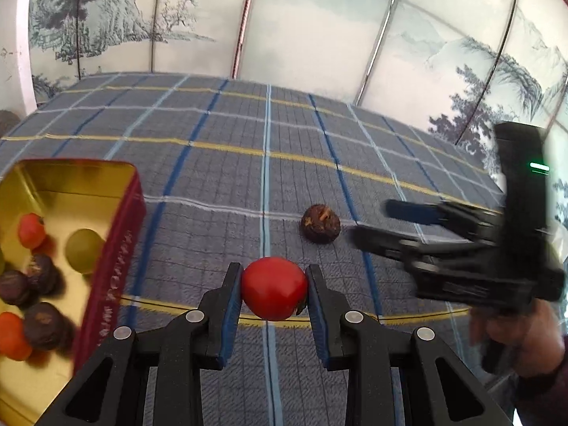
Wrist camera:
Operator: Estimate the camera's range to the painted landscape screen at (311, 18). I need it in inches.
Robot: Looks like 25.7 in.
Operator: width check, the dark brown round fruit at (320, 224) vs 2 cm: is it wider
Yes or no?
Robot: yes
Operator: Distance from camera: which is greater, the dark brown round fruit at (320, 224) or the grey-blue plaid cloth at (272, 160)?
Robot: I think the grey-blue plaid cloth.
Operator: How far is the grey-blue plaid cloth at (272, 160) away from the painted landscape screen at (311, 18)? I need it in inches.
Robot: That's roughly 27.4 in.
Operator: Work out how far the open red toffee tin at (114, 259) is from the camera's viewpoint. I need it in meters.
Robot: The open red toffee tin at (114, 259) sits about 0.140 m away.
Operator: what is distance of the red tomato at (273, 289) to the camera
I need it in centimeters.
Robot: 10.1 cm.
